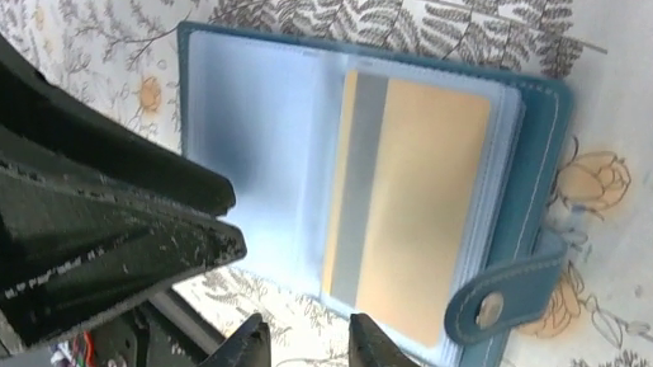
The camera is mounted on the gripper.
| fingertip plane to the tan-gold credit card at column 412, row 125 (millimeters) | 62 |
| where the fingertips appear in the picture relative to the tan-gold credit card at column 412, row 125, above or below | below |
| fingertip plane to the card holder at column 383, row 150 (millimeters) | 63 |
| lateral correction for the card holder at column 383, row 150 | right |
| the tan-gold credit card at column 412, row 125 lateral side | right |
